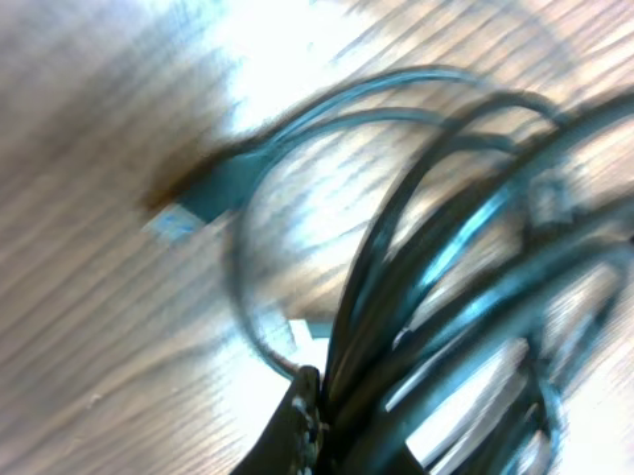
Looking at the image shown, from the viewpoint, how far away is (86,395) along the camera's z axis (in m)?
0.153

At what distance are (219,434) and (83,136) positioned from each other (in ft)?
0.399

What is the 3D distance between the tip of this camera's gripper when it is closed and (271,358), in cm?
7.9

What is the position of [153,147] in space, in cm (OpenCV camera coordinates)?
(-5.0, -2.8, 13.4)

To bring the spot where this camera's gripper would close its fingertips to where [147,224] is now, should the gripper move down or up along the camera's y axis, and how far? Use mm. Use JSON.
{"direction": "up", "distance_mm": 38}

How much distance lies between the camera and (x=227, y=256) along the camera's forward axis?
0.497 feet

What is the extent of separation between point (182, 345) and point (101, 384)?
0.100ft

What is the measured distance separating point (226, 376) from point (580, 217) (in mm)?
171

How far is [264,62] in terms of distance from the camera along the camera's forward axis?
13.5 centimetres

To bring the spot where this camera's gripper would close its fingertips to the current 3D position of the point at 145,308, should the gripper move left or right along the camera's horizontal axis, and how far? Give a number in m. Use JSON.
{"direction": "left", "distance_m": 0.062}

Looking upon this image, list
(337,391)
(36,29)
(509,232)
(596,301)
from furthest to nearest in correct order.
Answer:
(596,301), (509,232), (36,29), (337,391)

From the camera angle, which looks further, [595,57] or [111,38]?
[595,57]

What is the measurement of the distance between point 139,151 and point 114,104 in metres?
0.014

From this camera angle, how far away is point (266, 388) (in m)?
0.173

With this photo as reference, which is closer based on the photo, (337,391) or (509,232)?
(337,391)

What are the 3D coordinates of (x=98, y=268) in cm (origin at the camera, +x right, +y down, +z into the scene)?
(-7.0, 1.0, 14.1)

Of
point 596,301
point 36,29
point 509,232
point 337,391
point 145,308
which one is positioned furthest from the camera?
point 596,301

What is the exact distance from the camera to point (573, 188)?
0.608 ft

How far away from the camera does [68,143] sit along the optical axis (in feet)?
0.419

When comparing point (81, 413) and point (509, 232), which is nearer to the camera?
point (81, 413)

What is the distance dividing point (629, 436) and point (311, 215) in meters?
0.270

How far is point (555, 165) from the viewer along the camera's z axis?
177 mm

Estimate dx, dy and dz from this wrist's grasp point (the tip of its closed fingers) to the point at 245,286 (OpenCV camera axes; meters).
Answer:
(-0.030, -0.016, 0.062)

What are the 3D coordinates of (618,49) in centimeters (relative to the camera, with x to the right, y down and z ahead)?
(12.5, -7.8, 17.0)

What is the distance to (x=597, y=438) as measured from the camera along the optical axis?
25.5 centimetres

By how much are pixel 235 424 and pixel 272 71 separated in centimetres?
13.5

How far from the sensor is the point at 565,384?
229 mm
